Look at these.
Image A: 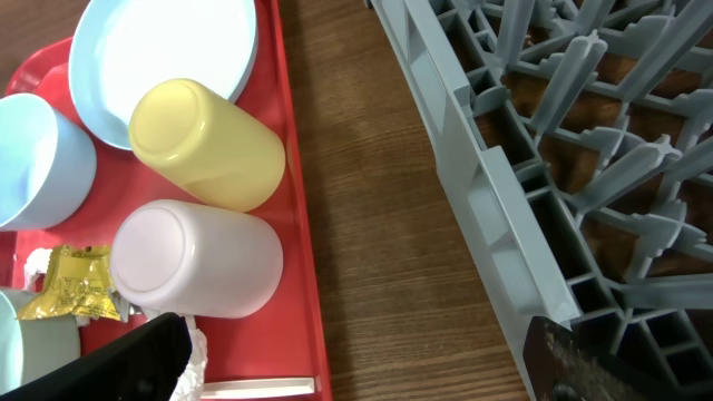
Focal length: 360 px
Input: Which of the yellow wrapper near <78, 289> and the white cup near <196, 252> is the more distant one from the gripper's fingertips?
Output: The yellow wrapper.
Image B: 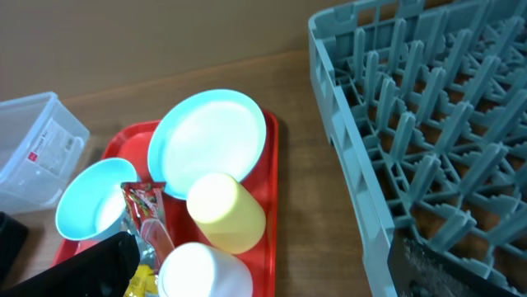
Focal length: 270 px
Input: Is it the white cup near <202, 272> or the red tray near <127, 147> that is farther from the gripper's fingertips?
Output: The red tray.
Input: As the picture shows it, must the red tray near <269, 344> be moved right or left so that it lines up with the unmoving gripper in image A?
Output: Right.
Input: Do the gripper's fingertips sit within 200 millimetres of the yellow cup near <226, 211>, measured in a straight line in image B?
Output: Yes.
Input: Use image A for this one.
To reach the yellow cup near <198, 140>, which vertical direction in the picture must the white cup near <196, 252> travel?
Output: Up.
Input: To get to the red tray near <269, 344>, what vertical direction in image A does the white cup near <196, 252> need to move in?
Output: Down.
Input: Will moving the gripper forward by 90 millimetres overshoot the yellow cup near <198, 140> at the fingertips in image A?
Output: No.
